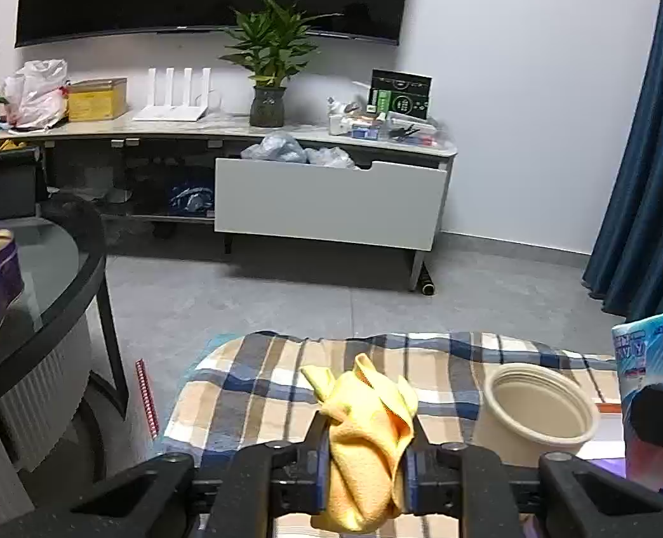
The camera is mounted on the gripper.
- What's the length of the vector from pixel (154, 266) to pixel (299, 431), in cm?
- ~122.6 cm
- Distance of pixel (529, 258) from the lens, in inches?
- ~72.7 in
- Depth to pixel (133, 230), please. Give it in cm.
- ~156.6 cm
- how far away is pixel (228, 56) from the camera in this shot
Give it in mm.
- ~1326 mm
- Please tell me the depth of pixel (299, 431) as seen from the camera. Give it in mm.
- ~396 mm
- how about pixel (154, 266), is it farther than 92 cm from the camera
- yep
